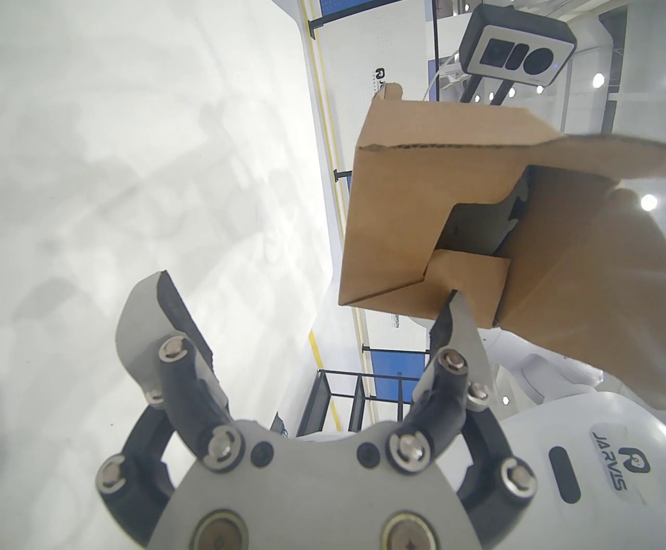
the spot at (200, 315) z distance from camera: 25.1 cm
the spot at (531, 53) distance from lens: 14.5 cm
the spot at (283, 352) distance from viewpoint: 44.1 cm
